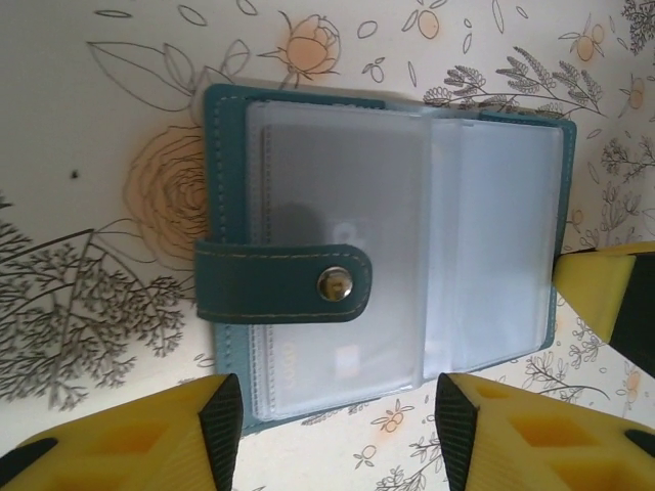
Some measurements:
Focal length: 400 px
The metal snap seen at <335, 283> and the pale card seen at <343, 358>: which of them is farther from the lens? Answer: The pale card.
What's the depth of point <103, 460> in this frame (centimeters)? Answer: 5.8 cm.
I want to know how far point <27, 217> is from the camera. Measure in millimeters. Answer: 95 mm.
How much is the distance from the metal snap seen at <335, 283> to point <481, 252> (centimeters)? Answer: 7.5 cm.
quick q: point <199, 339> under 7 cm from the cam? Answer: No.
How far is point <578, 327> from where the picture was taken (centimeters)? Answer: 20.3 cm.
